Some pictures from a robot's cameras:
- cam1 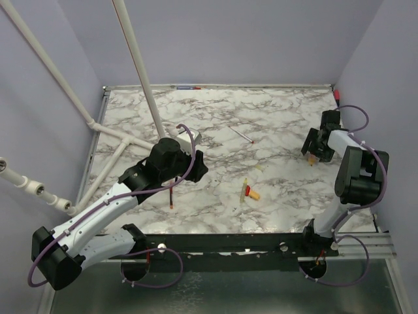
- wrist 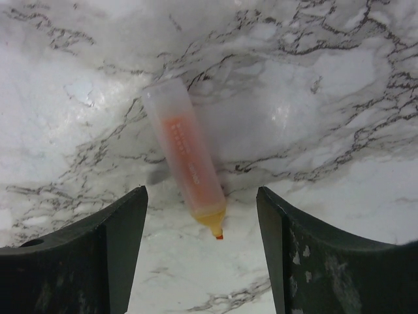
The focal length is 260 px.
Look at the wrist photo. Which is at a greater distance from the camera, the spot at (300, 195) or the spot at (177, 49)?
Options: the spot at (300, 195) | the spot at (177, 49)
the spot at (300, 195)
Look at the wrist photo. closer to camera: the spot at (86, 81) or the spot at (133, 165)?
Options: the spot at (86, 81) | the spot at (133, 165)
the spot at (86, 81)
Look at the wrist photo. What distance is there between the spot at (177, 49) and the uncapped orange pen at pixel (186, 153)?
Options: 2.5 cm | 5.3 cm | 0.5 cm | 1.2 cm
5.3 cm
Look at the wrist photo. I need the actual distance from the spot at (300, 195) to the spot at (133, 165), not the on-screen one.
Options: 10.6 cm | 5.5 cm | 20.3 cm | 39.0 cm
10.6 cm
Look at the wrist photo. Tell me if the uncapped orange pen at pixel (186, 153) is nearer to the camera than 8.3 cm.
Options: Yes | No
No
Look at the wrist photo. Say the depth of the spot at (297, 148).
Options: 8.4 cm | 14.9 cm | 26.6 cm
14.9 cm
